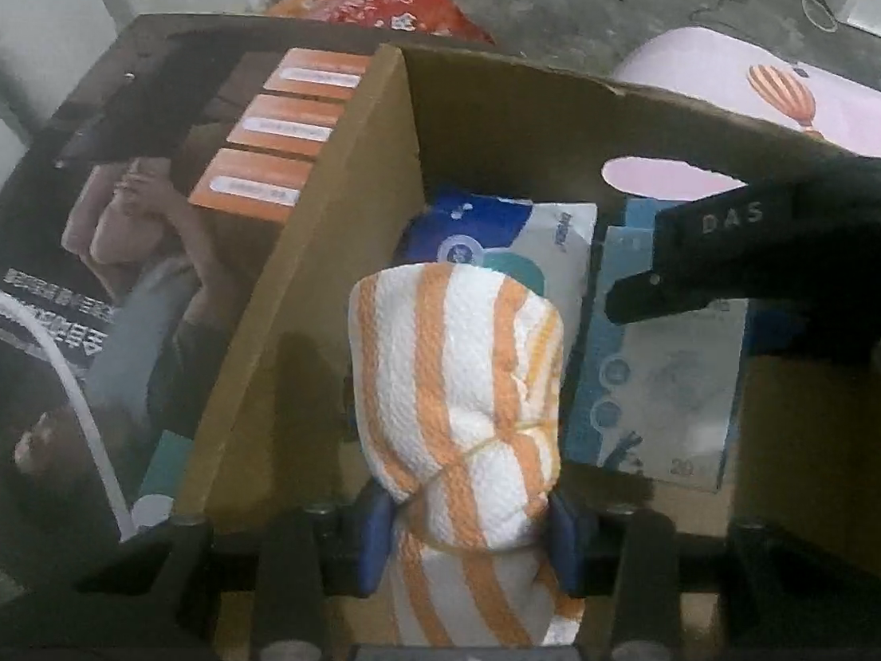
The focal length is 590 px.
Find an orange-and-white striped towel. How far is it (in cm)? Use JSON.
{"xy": [459, 356], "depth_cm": 12.3}
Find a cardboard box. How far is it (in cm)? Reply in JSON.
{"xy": [432, 118], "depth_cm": 26.4}
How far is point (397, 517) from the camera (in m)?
0.123
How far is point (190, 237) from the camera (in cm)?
38.7
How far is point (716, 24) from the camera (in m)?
1.091
